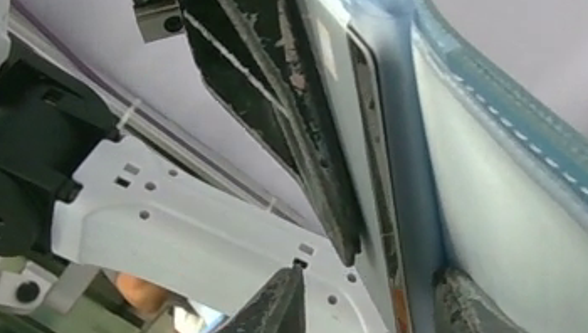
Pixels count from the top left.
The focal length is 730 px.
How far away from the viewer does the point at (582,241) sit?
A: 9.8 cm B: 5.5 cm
A
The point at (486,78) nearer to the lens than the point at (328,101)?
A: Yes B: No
A
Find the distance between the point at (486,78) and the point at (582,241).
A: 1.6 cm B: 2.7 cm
B
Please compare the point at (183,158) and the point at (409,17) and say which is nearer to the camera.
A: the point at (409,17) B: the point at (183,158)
A
